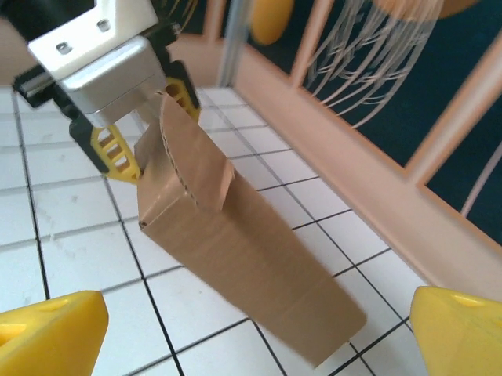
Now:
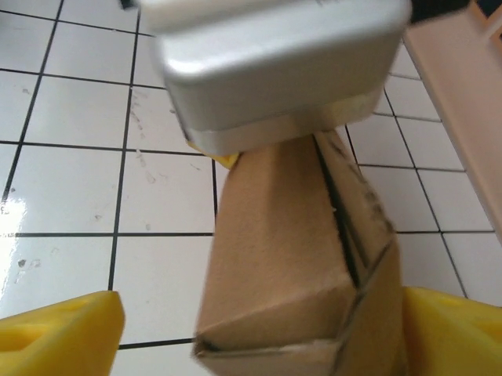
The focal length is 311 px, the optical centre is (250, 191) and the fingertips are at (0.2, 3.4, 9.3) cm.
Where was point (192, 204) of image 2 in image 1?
[114, 262]
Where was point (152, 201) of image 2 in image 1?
[77, 271]
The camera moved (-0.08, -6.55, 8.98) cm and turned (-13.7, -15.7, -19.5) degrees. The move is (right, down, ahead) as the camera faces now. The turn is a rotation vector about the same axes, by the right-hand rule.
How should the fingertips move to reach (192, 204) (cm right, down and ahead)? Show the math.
Match in image 1: (114, 262)
Lens distortion: small
Without the rotation = (114, 262) rotated by (13.7, 15.7, 19.5) degrees = (204, 154)
Disparity in y = 154 - 204 = -50 px
Pixels from centre = 154 - 191 = -37 px
Depth = (focal length * move down - pixels from centre * move ahead) / disparity = (311 * (-6.55) - (-37) * 8.98) / (-50) = (-2037.05 - (-332.26)) / (-50) = -1704.79 / (-50) = 34.1 cm
Right of the camera = (x - centre x) * depth / focal length = (192 - 250) * 34.1 / 311 = -6.4 cm
Down from the camera = (y - centre y) * depth / focal length = (204 - 191) * 34.1 / 311 = 1.4 cm
Offset = (right, down, depth) - fingertips = (-6.4, 1.4, 34.1) - (0.2, 3.4, 9.3) = (-6.6, -2.0, 24.8) cm
Would the fingertips close on that exact spot? no
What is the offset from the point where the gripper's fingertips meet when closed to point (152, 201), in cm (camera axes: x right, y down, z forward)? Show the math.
Match in image 1: (77, 271)
Lens distortion: small
Without the rotation = (77, 271) rotated by (13.7, 15.7, 19.5) degrees = (174, 150)
Disparity in y = 150 - 201 = -51 px
Pixels from centre = 150 - 191 = -41 px
Depth = (focal length * move down - pixels from centre * move ahead) / disparity = (311 * (-6.55) - (-41) * 8.98) / (-51) = (-2037.05 - (-368.18)) / (-51) = -1668.87 / (-51) = 32.7 cm
Right of the camera = (x - centre x) * depth / focal length = (152 - 250) * 32.7 / 311 = -10.3 cm
Down from the camera = (y - centre y) * depth / focal length = (201 - 191) * 32.7 / 311 = 1.1 cm
Offset = (right, down, depth) - fingertips = (-10.3, 1.1, 32.7) - (0.2, 3.4, 9.3) = (-10.5, -2.3, 23.4) cm
Would the fingertips close on that exact spot? no
